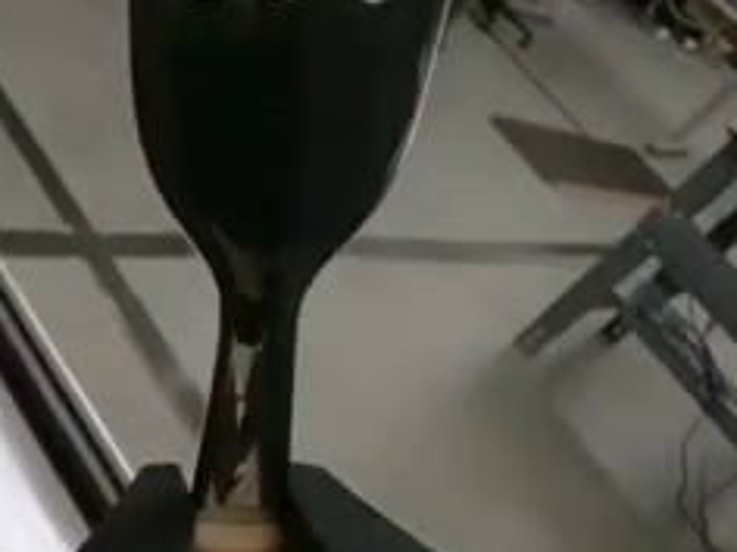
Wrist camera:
<question>How far off is point <526, 425> from whoever took this picture?</question>
<answer>About 278 cm from the camera.</answer>
<question>How far off is point <173, 251> from whoever took this picture?</question>
<answer>About 228 cm from the camera.</answer>
<question>How far off is point <185, 288> from whoever took this picture?</question>
<answer>About 222 cm from the camera.</answer>
<question>How far off is point <579, 194> from whoever took this picture?</question>
<answer>About 451 cm from the camera.</answer>
<question>How far off is point <535, 438> from whoever took this picture?</question>
<answer>About 276 cm from the camera.</answer>
